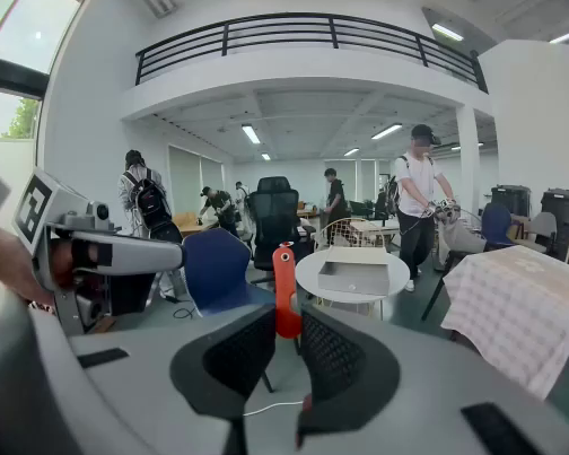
Find out if the point at (265,131) is farther than 2 m from the camera
Answer:
yes
what is distance of the point at (185,156) to the camera
Answer:
3.67 m
Is the point at (386,282) nearer than 0.21 m to the camera or not?
Answer:
no
Could you tell me how far apart the point at (265,131) and the point at (185,156) really are?
Answer:
2.08 m
Which is closest to the camera between the point at (309,171) and the point at (152,128)?
Answer:
the point at (152,128)
depth check: the point at (263,297) beyond the point at (322,82)?
Answer:
no
Please compute the straight-line distance between the point at (322,82) and the point at (386,282).
Answer:
2.31 m
